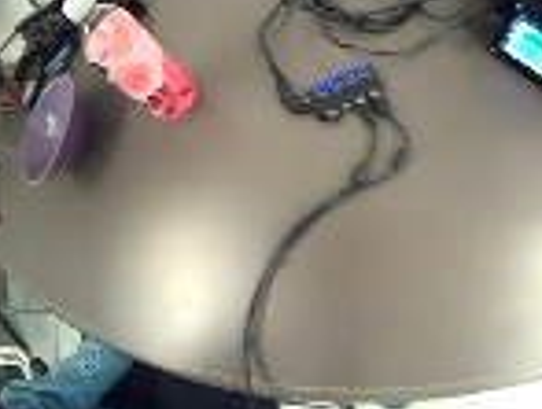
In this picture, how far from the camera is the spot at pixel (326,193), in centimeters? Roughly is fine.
31 centimeters, roughly.
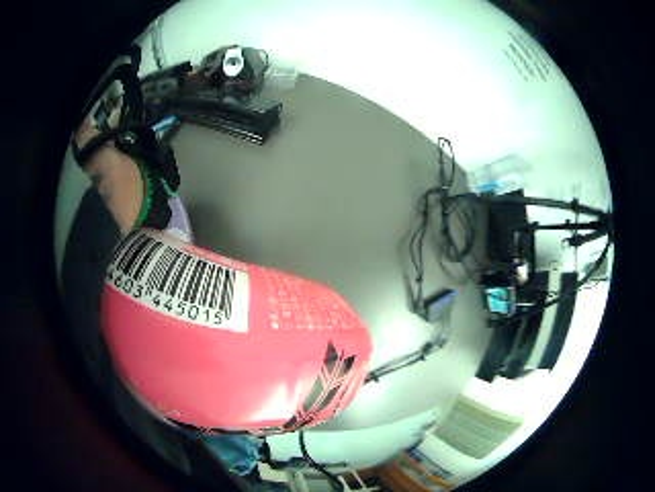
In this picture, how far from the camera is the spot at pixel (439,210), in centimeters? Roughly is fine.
30 centimeters, roughly.
